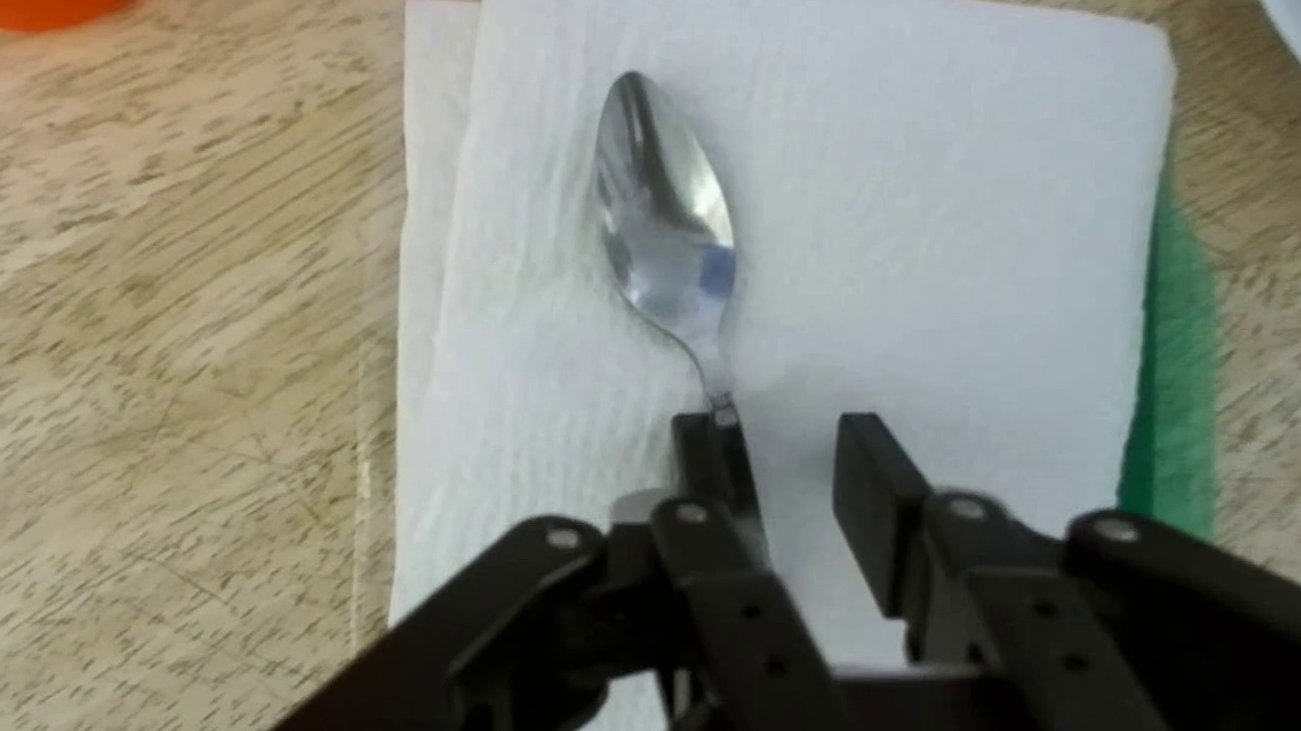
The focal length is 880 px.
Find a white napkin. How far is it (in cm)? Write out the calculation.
Location: (931, 125)
Edge pixels: (403, 270), (1137, 346)
Size in pixels = sqrt((1137 - 403)**2 + (346 - 270)**2) = 738 px
True size ~ 15.4 cm
Distance from the camera = focal length * true size / size in pixels = 880 * 15.4 / 738 = 18.4 cm
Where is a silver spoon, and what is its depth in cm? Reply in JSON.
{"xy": [669, 243], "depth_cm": 17.7}
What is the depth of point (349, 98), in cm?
18.5
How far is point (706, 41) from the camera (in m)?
0.184
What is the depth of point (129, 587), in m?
0.178
